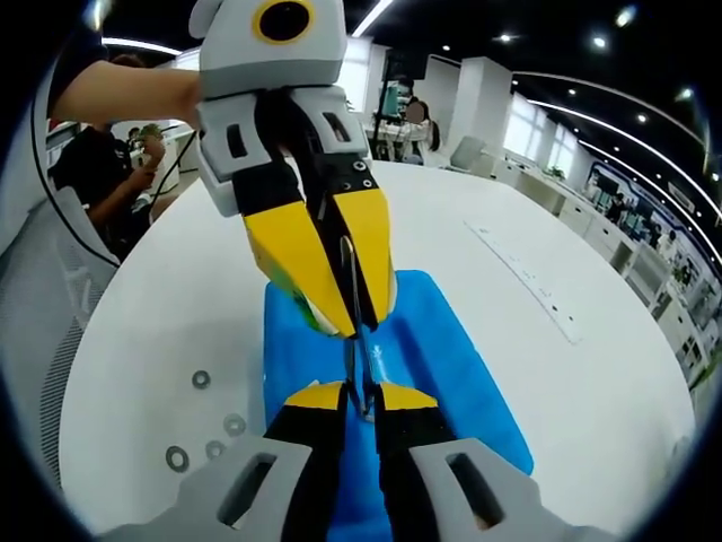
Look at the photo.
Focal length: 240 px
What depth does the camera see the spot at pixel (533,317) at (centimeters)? 23.5 centimeters or so.
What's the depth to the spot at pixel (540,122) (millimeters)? Around 3485 millimeters.
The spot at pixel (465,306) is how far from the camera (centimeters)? It's roughly 23.8 centimeters from the lens.
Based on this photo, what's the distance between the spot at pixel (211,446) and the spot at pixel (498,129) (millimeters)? Looks like 4840 millimeters.
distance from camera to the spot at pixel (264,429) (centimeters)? Its depth is about 12.0 centimeters.
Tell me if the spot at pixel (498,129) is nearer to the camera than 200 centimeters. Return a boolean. False
